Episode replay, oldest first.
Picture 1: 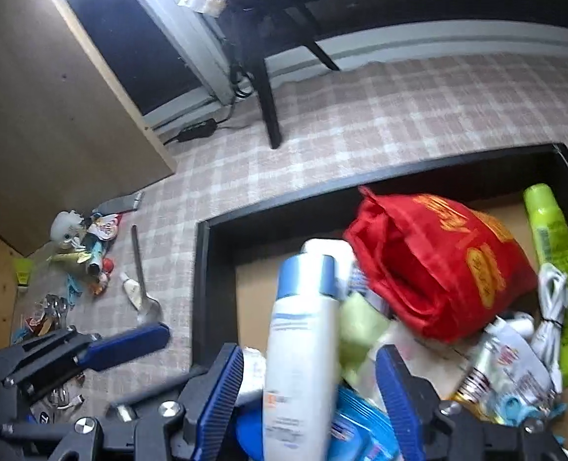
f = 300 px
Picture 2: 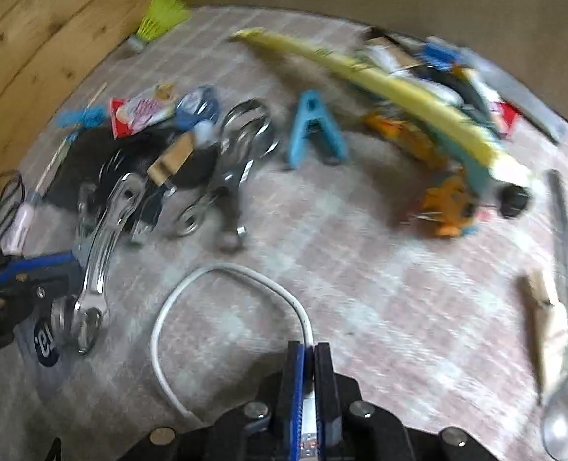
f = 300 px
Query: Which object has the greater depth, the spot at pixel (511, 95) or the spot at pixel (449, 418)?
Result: the spot at pixel (511, 95)
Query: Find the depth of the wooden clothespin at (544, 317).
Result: about 10 cm
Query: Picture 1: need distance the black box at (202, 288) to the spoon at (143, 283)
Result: about 14 cm
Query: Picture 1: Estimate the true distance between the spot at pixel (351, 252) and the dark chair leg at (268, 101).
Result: about 20 cm
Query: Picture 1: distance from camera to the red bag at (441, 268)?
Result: about 14 cm
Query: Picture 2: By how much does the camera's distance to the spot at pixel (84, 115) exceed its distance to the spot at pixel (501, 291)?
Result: about 12 cm
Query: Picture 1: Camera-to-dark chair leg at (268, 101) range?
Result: about 30 cm
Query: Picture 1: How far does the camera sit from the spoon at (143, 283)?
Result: about 31 cm
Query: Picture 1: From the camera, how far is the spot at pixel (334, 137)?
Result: about 30 cm
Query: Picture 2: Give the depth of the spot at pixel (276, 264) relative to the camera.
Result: about 15 cm
